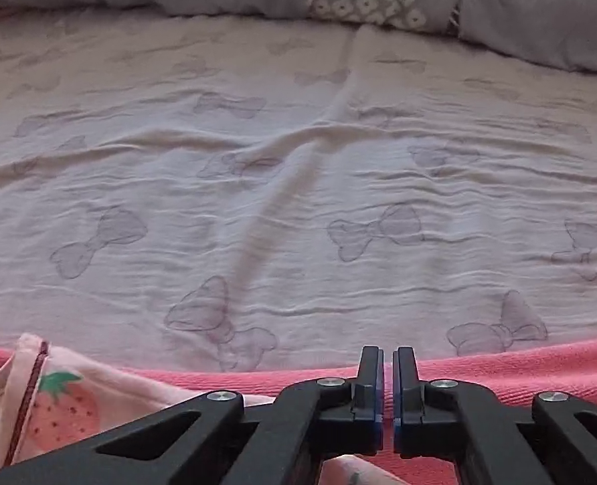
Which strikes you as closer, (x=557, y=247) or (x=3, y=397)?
(x=3, y=397)

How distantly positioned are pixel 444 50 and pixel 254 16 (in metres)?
0.231

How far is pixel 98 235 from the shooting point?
0.265m

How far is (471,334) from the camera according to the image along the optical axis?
0.217 m

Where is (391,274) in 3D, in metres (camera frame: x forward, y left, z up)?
(0.247, -0.046, -0.016)

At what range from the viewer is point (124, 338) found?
0.704ft

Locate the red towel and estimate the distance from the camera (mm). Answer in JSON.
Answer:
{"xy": [547, 369], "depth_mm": 186}

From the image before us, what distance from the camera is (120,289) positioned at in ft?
0.775

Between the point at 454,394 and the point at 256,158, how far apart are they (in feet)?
0.819

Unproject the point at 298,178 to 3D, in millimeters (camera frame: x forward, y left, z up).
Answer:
(304, 1, 39)

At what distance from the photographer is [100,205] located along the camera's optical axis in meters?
0.284

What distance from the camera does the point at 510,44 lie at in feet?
1.666

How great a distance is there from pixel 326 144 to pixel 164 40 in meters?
0.281

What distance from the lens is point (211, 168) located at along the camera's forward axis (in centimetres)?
31.3

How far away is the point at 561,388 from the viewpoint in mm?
175

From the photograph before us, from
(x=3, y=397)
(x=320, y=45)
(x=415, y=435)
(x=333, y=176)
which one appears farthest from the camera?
(x=320, y=45)

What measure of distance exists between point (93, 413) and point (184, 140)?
0.211 m
